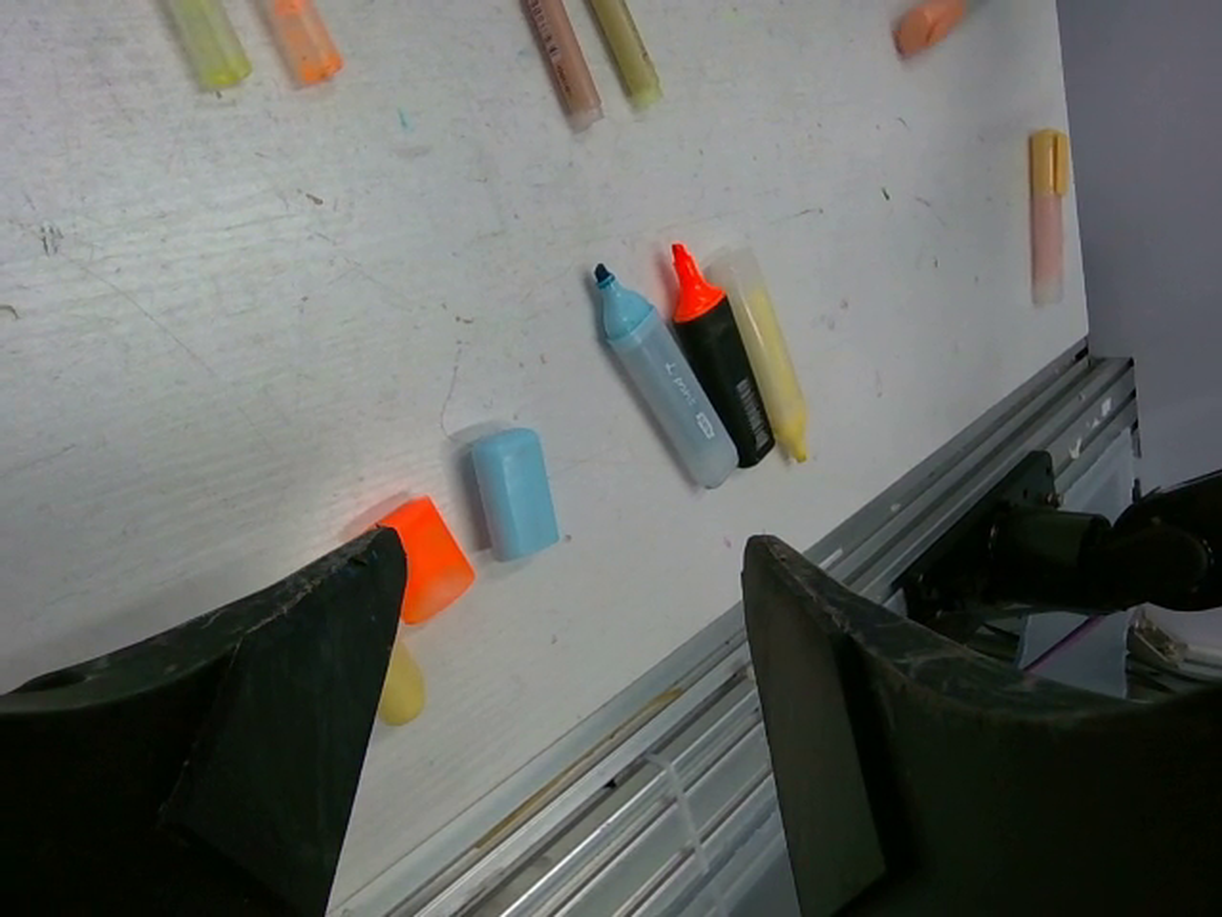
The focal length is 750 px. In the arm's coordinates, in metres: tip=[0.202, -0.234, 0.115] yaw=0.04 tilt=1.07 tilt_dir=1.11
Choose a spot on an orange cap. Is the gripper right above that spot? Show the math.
Orange cap: pixel (440, 568)
Where the gripper would land: (358, 518)
Gap right in the image ≈ 0.020 m
Gap up in the image ≈ -0.016 m
Image right, in the arm's axes = (cos(yaw), sin(yaw)) = (cos(0.04), sin(0.04)) = (0.999, 0.040)
Image up, in the arm's axes = (-sin(yaw), cos(yaw)) = (-0.040, 0.999)
Move = gap right × image right + gap up × image up = 0.020 × (0.999, 0.040) + (-0.016) × (-0.040, 0.999) = (0.021, -0.015) m
Target = tip + move = (0.202, -0.234) + (0.021, -0.015) = (0.223, -0.249) m
Distance to move = √(0.021² + (-0.015)²) = 0.026 m
Lined up (within 0.02 m)? 0.026 ≥ 0.02, so no
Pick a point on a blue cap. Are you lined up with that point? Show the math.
Blue cap: pixel (510, 472)
Where the gripper would land: (358, 518)
Gap right in the image ≈ 0.043 m
Gap up in the image ≈ 0.013 m
Image right, in the arm's axes = (cos(yaw), sin(yaw)) = (cos(0.04), sin(0.04)) = (0.999, 0.040)
Image up, in the arm's axes = (-sin(yaw), cos(yaw)) = (-0.040, 0.999)
Move = gap right × image right + gap up × image up = 0.043 × (0.999, 0.040) + 0.013 × (-0.040, 0.999) = (0.042, 0.015) m
Target = tip + move = (0.202, -0.234) + (0.042, 0.015) = (0.244, -0.219) m
Distance to move = √(0.042² + 0.015²) = 0.045 m
Lined up (within 0.02 m)? 0.045 ≥ 0.02, so no
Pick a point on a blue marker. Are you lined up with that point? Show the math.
Blue marker: pixel (652, 358)
Where the gripper would land: (358, 518)
Gap right in the image ≈ 0.106 m
Gap up in the image ≈ 0.056 m
Image right, in the arm's axes = (cos(yaw), sin(yaw)) = (cos(0.04), sin(0.04)) = (0.999, 0.040)
Image up, in the arm's axes = (-sin(yaw), cos(yaw)) = (-0.040, 0.999)
Move = gap right × image right + gap up × image up = 0.106 × (0.999, 0.040) + 0.056 × (-0.040, 0.999) = (0.104, 0.060) m
Target = tip + move = (0.202, -0.234) + (0.104, 0.060) = (0.306, -0.174) m
Distance to move = √(0.104² + 0.060²) = 0.120 m
Lined up (within 0.02 m)? 0.120 ≥ 0.02, so no
